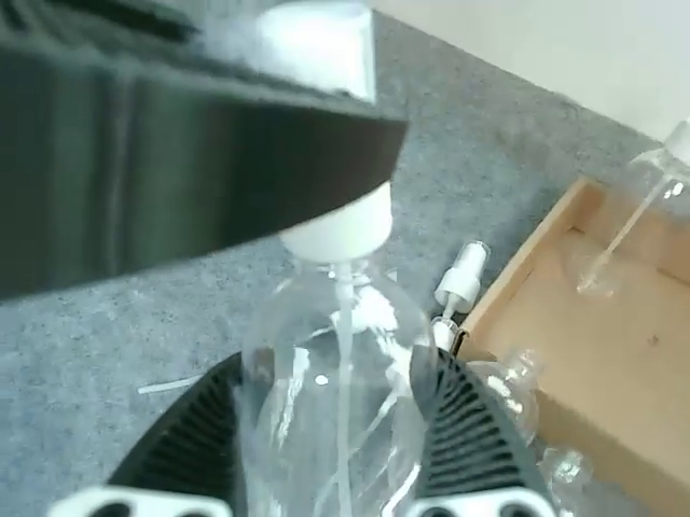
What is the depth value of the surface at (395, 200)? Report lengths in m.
0.376 metres

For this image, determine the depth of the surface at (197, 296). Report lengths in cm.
31.0 centimetres

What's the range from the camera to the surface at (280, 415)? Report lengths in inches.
4.1 inches

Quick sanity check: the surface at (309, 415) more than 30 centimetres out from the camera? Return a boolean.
false

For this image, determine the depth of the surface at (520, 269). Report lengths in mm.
282 millimetres

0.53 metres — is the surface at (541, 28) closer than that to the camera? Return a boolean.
true

